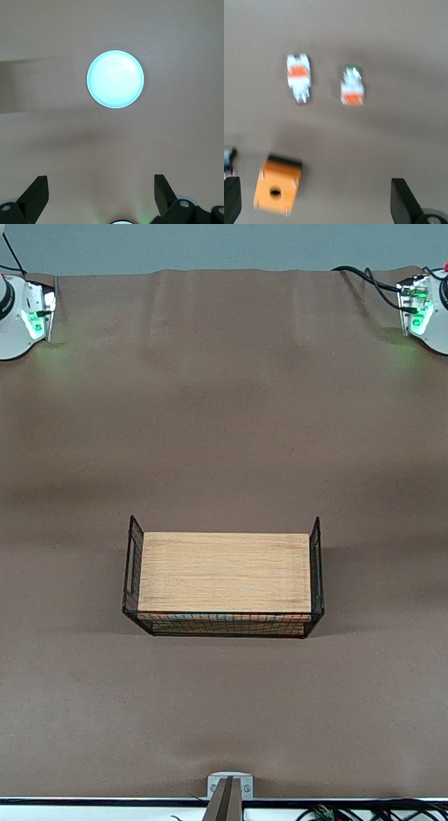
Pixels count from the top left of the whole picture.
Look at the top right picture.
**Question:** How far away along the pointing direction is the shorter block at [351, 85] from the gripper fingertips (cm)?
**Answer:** 27.9 centimetres

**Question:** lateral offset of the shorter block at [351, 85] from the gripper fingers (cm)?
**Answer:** right: 4.4 centimetres

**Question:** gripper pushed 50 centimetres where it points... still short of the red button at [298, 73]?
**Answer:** no

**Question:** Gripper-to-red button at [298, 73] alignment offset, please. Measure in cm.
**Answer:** left: 4.7 centimetres, up: 7.7 centimetres

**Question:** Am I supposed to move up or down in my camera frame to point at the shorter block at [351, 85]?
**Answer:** up

